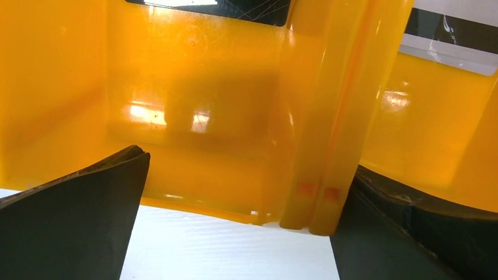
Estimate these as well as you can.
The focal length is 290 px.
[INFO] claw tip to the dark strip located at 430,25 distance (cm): 12.9
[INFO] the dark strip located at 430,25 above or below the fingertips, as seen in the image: above
